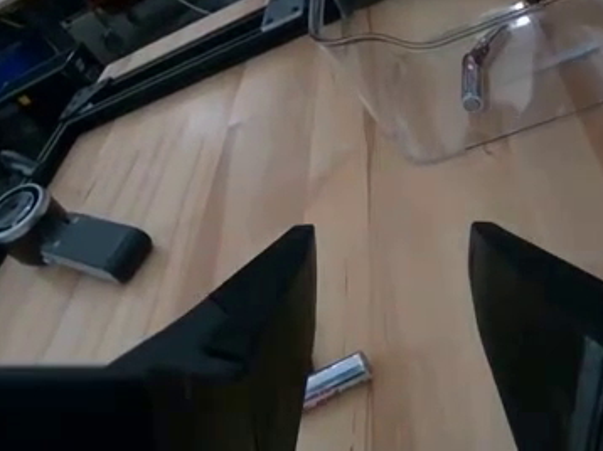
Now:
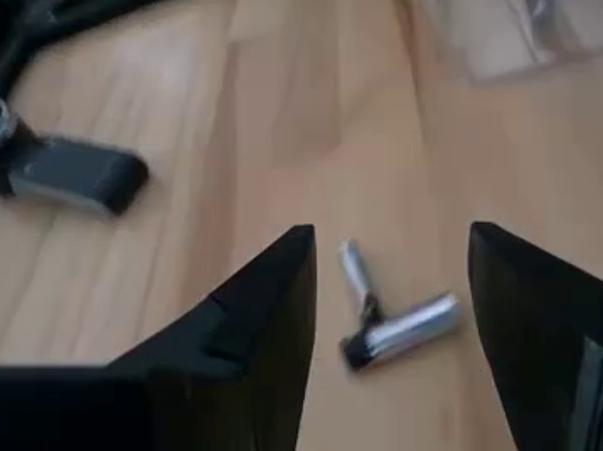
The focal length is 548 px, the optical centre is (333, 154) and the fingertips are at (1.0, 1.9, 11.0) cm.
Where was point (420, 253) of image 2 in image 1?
[350, 316]
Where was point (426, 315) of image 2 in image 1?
[342, 369]
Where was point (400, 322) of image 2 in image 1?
[321, 374]
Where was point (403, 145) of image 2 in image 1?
[352, 219]
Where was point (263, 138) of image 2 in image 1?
[244, 214]
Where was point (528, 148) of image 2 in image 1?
[447, 221]
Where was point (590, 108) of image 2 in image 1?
[501, 184]
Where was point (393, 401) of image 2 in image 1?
[318, 441]
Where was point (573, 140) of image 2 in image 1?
[484, 213]
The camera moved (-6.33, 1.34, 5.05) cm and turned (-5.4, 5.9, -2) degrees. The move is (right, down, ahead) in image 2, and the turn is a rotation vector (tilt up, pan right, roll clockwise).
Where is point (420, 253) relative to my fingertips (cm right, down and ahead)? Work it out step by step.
Same point in image 1: (350, 316)
Lens distortion: small
Corrected for the turn = (350, 316) rotated by (5.4, -5.9, 2) degrees = (289, 261)
Parallax in x = 289 - 420 = -131 px
Pixels from centre = 289 - 333 = -44 px
Depth = (focal length * move right - pixels from centre * move ahead) / parallax = (548 * (-6.33) - (-44) * 5.05) / (-131) = (-3468.84 - (-222.2)) / (-131) = -3246.64 / (-131) = 24.8 cm
Right of the camera = (x - centre x) * depth / focal length = (420 - 333) * 24.8 / 548 = 3.9 cm
Down from the camera = (y - centre y) * depth / focal length = (253 - 154) * 24.8 / 548 = 4.5 cm
Offset = (right, down, depth) - fingertips = (3.9, 4.5, 24.8) - (1.0, 1.9, 11.0) = (2.9, 2.6, 13.8) cm
Between the fingers? no
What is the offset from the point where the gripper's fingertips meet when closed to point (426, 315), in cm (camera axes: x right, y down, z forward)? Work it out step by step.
Same point in image 1: (342, 369)
Lens distortion: small
Corrected for the turn = (342, 369) rotated by (5.4, -5.9, 2) degrees = (280, 311)
Parallax in x = 280 - 426 = -146 px
Pixels from centre = 280 - 333 = -53 px
Depth = (focal length * move right - pixels from centre * move ahead) / parallax = (548 * (-6.33) - (-53) * 5.05) / (-146) = (-3468.84 - (-267.65)) / (-146) = -3201.19 / (-146) = 21.9 cm
Right of the camera = (x - centre x) * depth / focal length = (426 - 333) * 21.9 / 548 = 3.7 cm
Down from the camera = (y - centre y) * depth / focal length = (315 - 154) * 21.9 / 548 = 6.4 cm
Offset = (right, down, depth) - fingertips = (3.7, 6.4, 21.9) - (1.0, 1.9, 11.0) = (2.7, 4.5, 10.9) cm
Between the fingers? no
